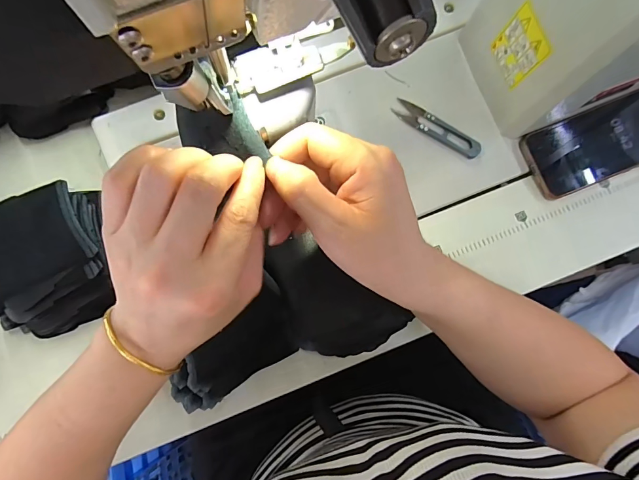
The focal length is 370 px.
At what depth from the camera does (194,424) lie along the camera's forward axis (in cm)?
34.8

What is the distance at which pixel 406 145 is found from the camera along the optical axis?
411 millimetres

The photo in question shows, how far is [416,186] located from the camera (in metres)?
0.411

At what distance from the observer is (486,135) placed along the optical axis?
0.417m

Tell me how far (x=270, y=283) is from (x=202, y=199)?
0.178 meters

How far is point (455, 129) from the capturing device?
1.353 ft

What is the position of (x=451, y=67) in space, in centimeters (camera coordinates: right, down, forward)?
(14.5, -18.8, 42.9)

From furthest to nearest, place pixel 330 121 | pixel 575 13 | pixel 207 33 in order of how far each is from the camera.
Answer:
pixel 330 121
pixel 575 13
pixel 207 33

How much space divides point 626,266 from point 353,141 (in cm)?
62.5

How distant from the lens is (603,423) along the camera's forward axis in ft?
0.890

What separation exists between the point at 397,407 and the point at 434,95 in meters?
0.355

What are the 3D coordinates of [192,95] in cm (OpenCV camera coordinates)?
(-6.4, -7.2, 19.2)

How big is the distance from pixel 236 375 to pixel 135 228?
20.5cm

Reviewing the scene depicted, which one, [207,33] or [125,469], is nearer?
[207,33]

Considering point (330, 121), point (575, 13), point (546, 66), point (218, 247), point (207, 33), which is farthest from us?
point (330, 121)

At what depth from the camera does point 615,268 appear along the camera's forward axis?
614 millimetres

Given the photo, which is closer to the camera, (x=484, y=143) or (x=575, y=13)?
(x=575, y=13)

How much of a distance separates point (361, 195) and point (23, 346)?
386 millimetres

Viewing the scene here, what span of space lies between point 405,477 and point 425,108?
0.355 metres

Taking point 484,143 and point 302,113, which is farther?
point 484,143

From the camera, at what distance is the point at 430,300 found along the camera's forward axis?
9.07 inches

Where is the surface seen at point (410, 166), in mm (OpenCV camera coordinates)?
(98, -78, 411)

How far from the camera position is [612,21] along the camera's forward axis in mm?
270
